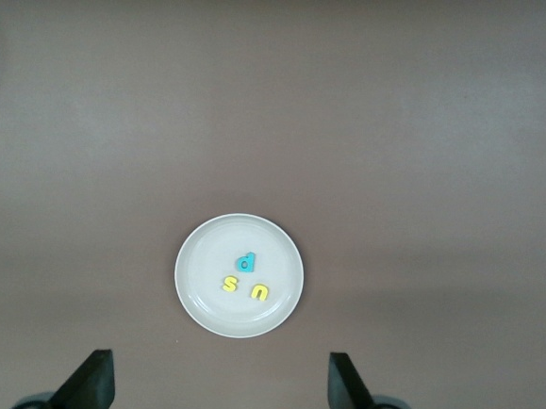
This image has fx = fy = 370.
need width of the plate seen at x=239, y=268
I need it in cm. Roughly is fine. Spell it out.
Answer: twenty centimetres
